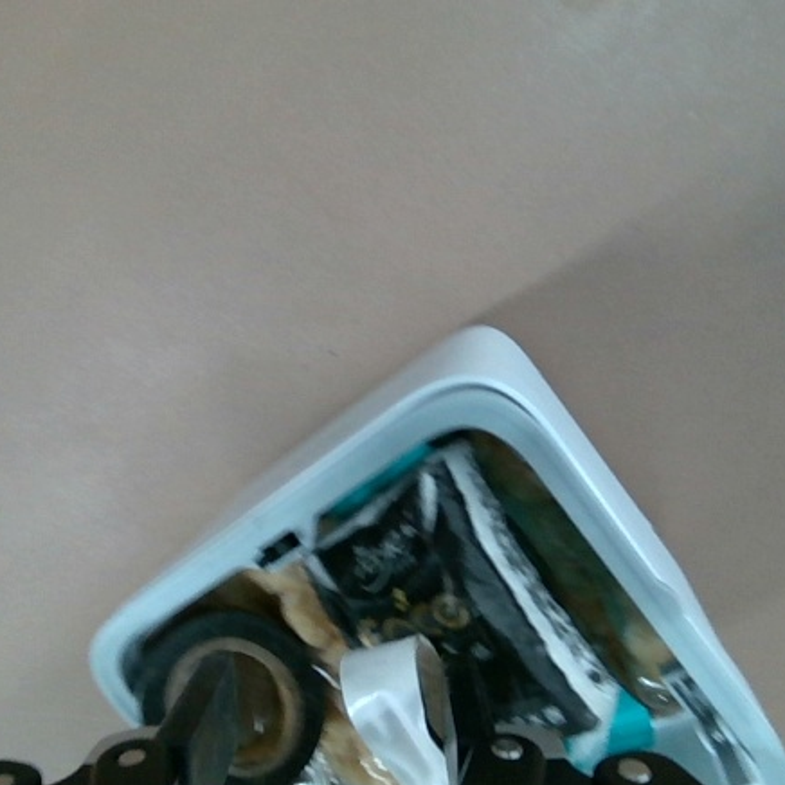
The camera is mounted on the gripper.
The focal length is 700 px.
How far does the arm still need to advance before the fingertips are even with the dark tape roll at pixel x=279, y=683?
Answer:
2.3 cm.
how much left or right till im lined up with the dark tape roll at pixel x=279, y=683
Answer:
1.7 cm left.
